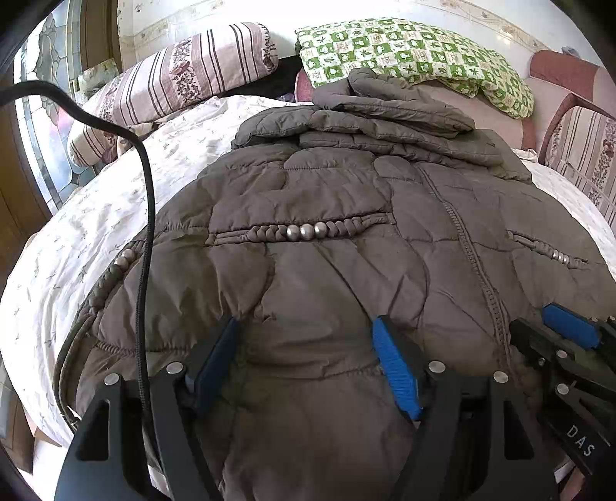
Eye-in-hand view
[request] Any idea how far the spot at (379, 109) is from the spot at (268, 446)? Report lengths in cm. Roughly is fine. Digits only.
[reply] 34
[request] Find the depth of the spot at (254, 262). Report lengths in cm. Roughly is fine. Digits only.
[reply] 14
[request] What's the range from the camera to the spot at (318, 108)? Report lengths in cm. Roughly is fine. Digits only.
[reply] 29
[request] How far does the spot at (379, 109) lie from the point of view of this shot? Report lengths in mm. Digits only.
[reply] 251
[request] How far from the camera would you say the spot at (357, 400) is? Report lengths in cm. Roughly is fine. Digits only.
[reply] 8
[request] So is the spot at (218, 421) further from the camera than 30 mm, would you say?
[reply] yes
